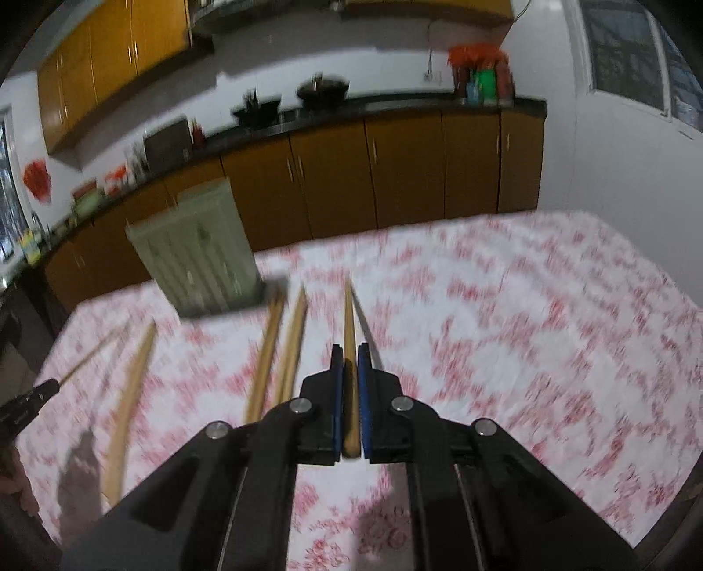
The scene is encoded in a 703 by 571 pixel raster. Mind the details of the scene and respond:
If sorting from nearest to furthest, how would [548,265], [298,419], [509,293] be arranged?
1. [298,419]
2. [509,293]
3. [548,265]

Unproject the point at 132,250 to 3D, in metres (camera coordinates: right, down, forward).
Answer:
(-1.495, -0.247, 1.402)

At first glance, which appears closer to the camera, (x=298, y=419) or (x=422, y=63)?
(x=298, y=419)

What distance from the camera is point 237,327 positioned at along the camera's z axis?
29.9 centimetres

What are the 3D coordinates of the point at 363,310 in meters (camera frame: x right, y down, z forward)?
(0.014, 0.026, 0.292)

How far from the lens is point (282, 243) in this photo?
1.545m

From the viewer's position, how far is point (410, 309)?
28.3 cm

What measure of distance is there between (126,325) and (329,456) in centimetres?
45.7

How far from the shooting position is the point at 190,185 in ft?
4.058

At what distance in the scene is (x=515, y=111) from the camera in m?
1.111

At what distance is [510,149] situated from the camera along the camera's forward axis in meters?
1.261

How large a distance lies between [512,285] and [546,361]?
113 millimetres

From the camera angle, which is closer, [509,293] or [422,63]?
[509,293]

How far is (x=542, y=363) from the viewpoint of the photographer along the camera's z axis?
0.634 feet

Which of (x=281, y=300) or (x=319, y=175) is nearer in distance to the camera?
(x=281, y=300)

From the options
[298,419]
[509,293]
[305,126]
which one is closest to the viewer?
[298,419]

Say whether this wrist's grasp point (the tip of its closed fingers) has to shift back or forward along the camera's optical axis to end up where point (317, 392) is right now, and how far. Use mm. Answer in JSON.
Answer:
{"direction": "back", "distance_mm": 43}

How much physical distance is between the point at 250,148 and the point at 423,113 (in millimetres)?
905

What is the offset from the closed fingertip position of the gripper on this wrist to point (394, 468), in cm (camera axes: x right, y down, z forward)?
(3.1, 9.3, 3.0)

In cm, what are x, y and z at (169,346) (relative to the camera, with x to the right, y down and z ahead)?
(-23.2, 7.8, 28.7)

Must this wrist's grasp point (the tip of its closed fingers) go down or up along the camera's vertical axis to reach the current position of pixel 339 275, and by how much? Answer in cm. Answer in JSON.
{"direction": "up", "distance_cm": 5.0}

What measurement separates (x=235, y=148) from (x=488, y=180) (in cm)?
144.9

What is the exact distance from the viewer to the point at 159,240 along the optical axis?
240 millimetres

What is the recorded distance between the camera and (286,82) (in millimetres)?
1398

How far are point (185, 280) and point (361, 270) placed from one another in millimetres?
223

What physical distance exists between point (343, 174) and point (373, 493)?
1.392 m

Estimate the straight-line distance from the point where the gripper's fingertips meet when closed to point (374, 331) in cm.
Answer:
14.0
